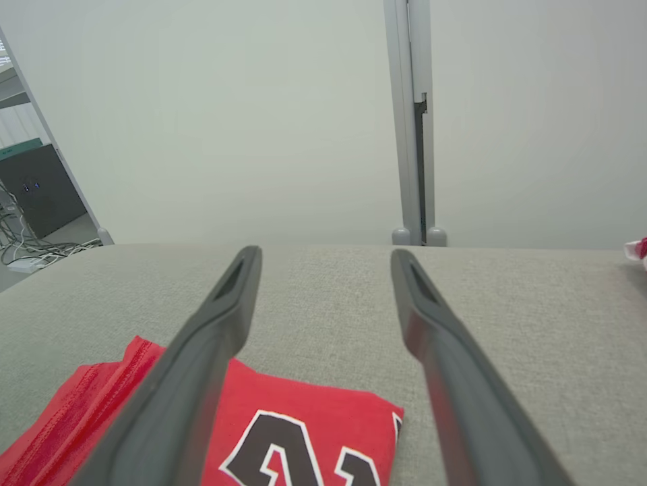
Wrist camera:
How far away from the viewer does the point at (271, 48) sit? approx. 62 centimeters
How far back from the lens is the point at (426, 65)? approx. 54 centimeters
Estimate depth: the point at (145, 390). approx. 6 centimeters
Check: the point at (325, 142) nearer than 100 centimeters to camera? yes
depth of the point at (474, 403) approx. 6 centimeters
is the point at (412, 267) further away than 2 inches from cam yes
